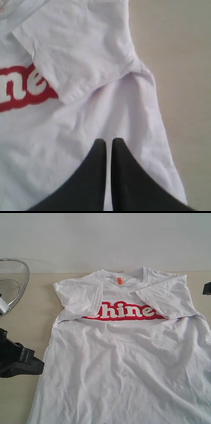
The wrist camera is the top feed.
What is the depth value of the folded sleeve @ (x=79, y=49)? Around 268 millimetres.
How far away does the point at (x=197, y=177) sit from the point where this was shot? Estimated at 214 millimetres.
What's farther from the viewpoint: the point at (x=153, y=158) or the point at (x=2, y=185)? The point at (x=2, y=185) is farther.
Between the point at (x=25, y=77) and the point at (x=66, y=193), which is further from where the shot was taken? Farther: the point at (x=25, y=77)
Which is nearer to the camera, would you say: the point at (x=182, y=194) or the point at (x=57, y=35)? The point at (x=182, y=194) is the nearer one.
